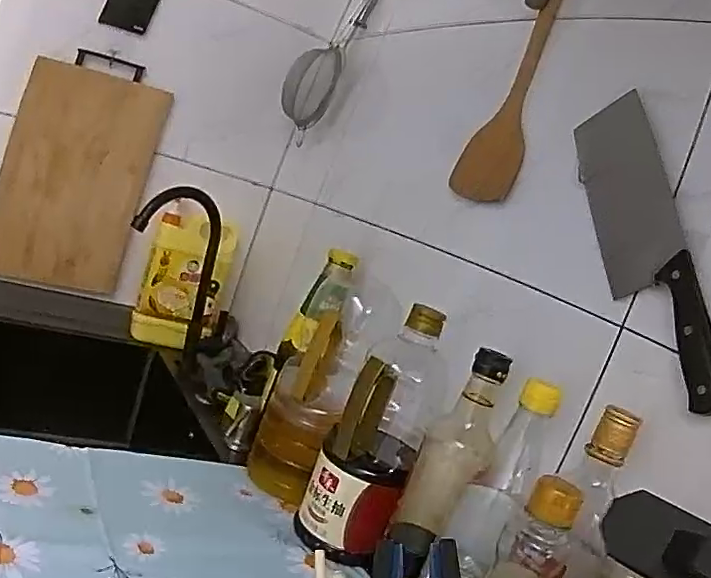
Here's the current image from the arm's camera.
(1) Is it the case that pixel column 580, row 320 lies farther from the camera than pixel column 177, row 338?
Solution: Nope.
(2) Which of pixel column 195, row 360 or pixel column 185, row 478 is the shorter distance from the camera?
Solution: Pixel column 185, row 478.
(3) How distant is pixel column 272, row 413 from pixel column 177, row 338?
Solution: 43.2 cm.
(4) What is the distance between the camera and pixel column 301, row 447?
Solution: 64.4 cm.
